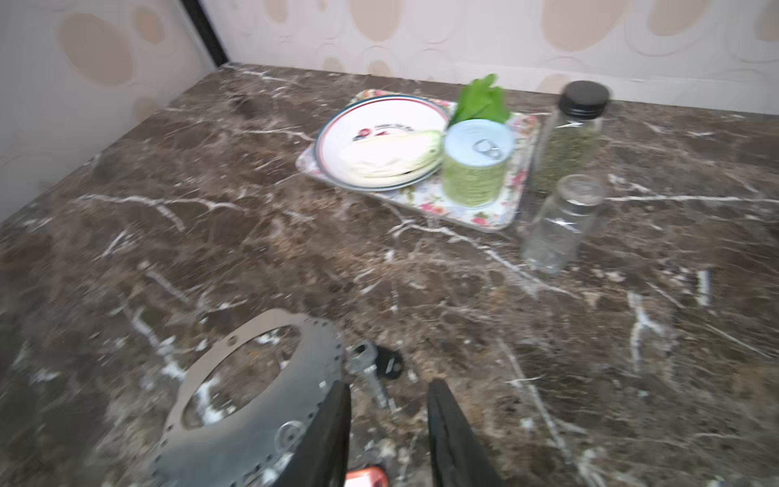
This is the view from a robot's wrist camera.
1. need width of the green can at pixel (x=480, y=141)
roughly 6.5 centimeters
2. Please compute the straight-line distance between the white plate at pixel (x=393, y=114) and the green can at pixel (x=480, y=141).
roughly 18.3 centimeters
